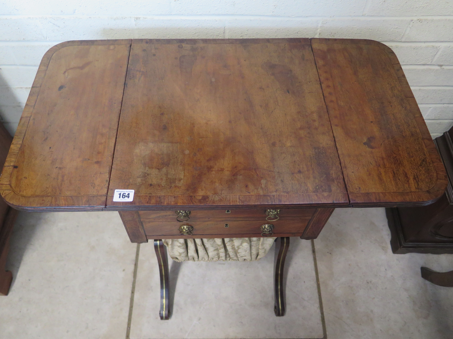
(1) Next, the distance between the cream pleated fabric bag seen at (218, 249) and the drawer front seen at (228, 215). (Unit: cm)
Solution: 22.7 centimetres.
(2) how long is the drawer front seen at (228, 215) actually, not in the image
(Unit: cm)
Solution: 36.1 centimetres.
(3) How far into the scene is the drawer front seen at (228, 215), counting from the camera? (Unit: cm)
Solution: 94.0 centimetres.
